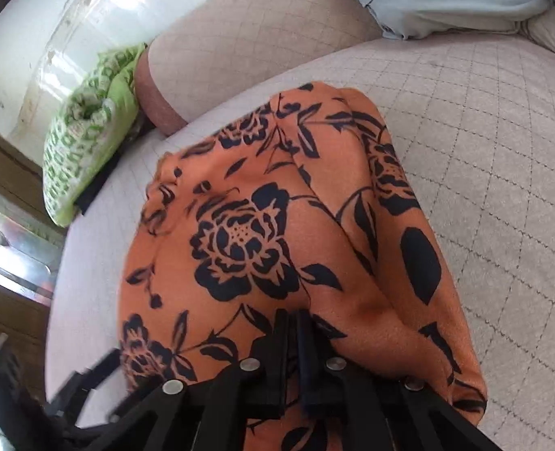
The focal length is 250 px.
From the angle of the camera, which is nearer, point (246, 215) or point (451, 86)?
point (246, 215)

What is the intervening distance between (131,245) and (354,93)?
23.6 centimetres

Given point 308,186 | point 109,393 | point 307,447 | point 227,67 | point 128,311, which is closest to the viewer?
point 307,447

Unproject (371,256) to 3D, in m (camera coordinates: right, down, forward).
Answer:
(0.041, 0.013, 0.103)

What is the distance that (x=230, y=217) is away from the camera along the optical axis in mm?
151

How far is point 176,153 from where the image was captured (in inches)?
10.03

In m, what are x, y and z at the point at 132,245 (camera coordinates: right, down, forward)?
(-0.136, 0.015, 0.203)

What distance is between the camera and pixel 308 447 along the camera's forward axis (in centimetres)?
8.0

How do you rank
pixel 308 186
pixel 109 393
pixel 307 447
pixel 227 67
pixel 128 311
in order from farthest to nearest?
pixel 227 67 > pixel 109 393 > pixel 128 311 > pixel 308 186 > pixel 307 447

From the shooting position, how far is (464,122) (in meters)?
0.159

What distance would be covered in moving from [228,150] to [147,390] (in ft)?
0.661

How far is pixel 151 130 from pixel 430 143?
631mm

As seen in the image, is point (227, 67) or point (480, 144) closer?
point (480, 144)

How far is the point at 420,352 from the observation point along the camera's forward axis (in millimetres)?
66

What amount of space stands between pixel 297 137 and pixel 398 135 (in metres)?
0.101

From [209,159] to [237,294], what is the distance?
139 mm

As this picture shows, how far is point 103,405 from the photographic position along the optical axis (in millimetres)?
206

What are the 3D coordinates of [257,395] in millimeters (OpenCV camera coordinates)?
(-7, 53, 64)

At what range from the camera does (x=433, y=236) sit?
0.102 metres

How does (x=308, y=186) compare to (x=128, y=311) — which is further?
(x=128, y=311)

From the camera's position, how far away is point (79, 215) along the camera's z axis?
613mm

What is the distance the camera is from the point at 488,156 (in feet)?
0.443

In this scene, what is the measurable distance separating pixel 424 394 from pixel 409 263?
0.198 feet
